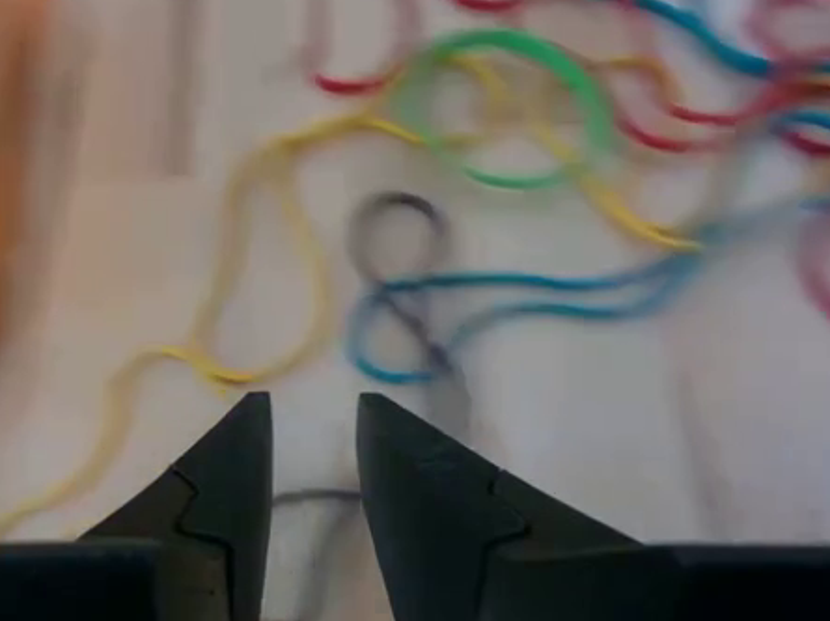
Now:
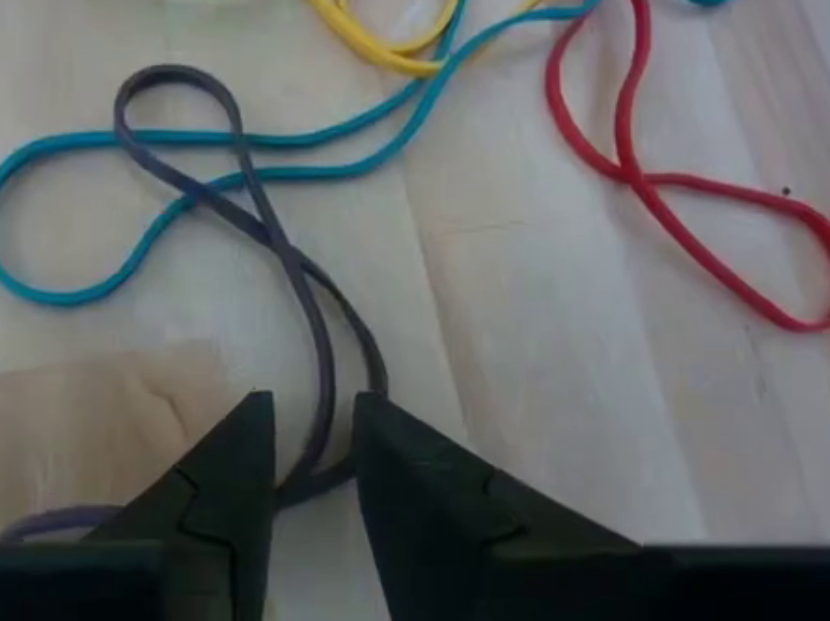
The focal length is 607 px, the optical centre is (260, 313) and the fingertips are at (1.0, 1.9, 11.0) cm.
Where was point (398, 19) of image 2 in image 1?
[657, 208]
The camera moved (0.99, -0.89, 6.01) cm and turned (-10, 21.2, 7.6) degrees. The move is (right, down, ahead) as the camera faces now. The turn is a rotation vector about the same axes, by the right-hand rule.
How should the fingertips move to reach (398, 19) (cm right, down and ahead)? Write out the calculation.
Same point in image 1: (657, 208)
Lens distortion: small
With the camera's turn undone = (657, 208) rotated by (10, -21.2, -7.6) degrees = (379, 84)
Parallax in y = 84 - 19 = 65 px
Pixels from centre = 84 - 313 = -229 px
Depth = (focal length * move down - pixels from centre * move ahead) / parallax = (607 * (-0.89) - (-229) * 6.01) / 65 = (-540.23 - (-1376.29)) / 65 = 836.06 / 65 = 12.9 cm
Right of the camera = (x - centre x) * depth / focal length = (398 - 260) * 12.9 / 607 = 2.9 cm
Down from the camera = (y - centre y) * depth / focal length = (19 - 313) * 12.9 / 607 = -6.2 cm
Offset = (right, down, depth) - fingertips = (2.9, -6.2, 12.9) - (1.0, 1.9, 11.0) = (1.9, -8.1, 1.9) cm
Between the fingers? no
